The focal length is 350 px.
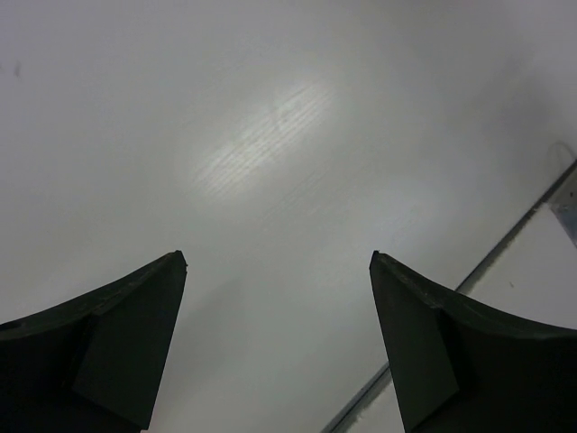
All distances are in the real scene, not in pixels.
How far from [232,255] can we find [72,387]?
0.940 ft

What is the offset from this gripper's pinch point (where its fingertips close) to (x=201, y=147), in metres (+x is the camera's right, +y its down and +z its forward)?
(-0.084, -0.088, 0.203)

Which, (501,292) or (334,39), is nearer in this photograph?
(334,39)

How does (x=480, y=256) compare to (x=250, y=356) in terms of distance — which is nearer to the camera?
(x=250, y=356)

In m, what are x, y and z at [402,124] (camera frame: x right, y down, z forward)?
(0.133, -0.111, 0.422)

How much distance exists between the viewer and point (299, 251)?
0.382 m

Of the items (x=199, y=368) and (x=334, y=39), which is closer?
(x=199, y=368)

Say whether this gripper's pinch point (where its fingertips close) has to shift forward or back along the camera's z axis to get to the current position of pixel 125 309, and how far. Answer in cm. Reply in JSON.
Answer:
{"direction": "back", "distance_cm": 5.2}

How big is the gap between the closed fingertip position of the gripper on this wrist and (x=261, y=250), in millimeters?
222

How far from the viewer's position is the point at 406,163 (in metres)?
0.423

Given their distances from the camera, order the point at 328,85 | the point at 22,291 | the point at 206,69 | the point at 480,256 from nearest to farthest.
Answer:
the point at 22,291 < the point at 206,69 < the point at 328,85 < the point at 480,256

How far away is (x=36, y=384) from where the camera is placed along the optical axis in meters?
0.064

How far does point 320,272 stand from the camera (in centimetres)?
38.9

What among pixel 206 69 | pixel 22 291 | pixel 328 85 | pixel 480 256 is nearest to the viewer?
pixel 22 291

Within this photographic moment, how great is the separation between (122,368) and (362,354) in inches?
13.86

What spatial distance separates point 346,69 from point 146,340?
1.225ft

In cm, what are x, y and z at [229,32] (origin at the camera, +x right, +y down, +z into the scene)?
(-6.5, -19.1, 36.2)

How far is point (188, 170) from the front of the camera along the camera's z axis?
0.349 metres

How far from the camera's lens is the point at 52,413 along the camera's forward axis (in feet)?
0.230

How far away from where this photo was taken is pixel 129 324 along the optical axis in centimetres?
9.9

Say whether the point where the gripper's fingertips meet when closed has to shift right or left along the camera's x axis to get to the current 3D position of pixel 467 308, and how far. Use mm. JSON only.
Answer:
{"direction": "right", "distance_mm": 49}

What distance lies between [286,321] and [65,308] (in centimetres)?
30.6

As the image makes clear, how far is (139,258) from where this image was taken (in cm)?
33.4

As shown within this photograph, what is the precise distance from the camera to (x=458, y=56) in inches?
17.65

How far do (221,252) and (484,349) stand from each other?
313 millimetres

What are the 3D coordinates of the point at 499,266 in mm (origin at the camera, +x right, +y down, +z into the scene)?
(271, 65, 458)

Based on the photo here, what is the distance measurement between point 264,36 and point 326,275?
0.266 metres
